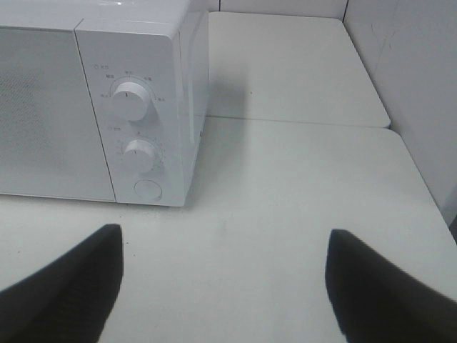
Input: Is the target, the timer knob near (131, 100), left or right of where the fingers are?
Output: For the timer knob near (131, 100), it's left.
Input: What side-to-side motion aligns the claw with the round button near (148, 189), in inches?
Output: I'd say 3.8 in to the left.
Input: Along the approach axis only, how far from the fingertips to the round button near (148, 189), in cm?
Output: That'd be 31.4 cm.
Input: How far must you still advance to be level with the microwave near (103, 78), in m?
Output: 0.264 m more.
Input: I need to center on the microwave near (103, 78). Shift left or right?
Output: Left, as far as I can tell.
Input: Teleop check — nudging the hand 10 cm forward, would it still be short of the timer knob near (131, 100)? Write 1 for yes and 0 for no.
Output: 1
